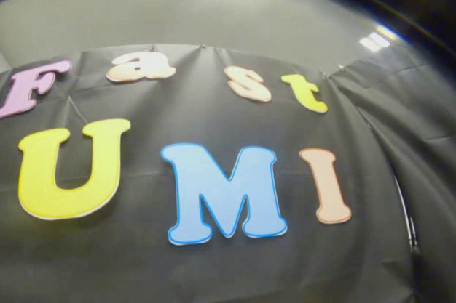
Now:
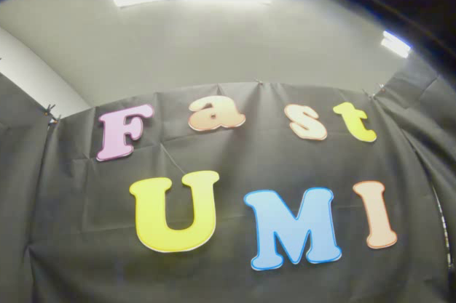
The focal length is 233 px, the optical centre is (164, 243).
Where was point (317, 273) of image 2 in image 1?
[256, 251]
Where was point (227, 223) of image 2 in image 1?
[137, 182]
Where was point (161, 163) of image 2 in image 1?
[63, 115]
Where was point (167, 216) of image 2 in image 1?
[58, 173]
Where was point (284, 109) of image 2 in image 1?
[224, 69]
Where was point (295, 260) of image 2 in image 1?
[227, 232]
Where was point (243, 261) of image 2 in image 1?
[158, 232]
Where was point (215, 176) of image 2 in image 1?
[125, 124]
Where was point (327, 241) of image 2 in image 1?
[269, 210]
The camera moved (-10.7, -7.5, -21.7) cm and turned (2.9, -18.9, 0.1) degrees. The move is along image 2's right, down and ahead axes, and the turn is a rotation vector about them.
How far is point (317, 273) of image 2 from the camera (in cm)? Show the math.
Same point in image 1: (256, 251)
Lens distortion: too large to triangulate
Estimated depth ≈ 73.1 cm
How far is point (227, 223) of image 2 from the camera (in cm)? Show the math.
Same point in image 1: (137, 182)
Lens distortion: too large to triangulate
Estimated depth ≈ 83.5 cm
